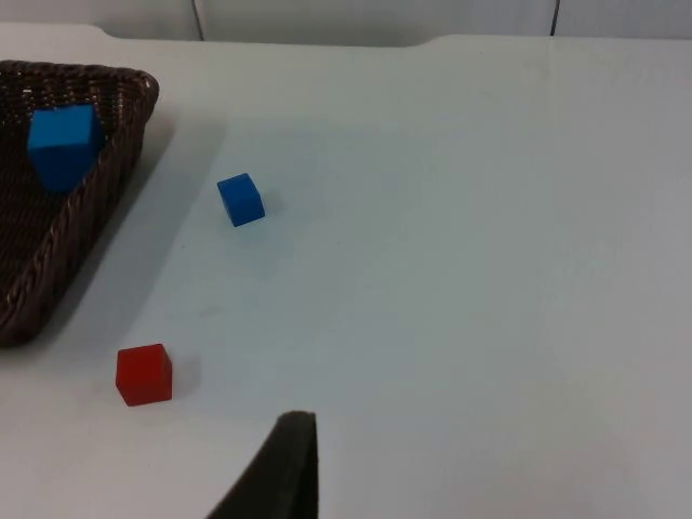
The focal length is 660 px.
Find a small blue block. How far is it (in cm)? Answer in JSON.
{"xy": [240, 199], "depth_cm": 53.5}
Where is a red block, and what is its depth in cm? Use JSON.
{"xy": [144, 374], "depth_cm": 42.5}
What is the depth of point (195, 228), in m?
0.55
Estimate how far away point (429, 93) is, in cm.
65.6
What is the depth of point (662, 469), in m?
0.39
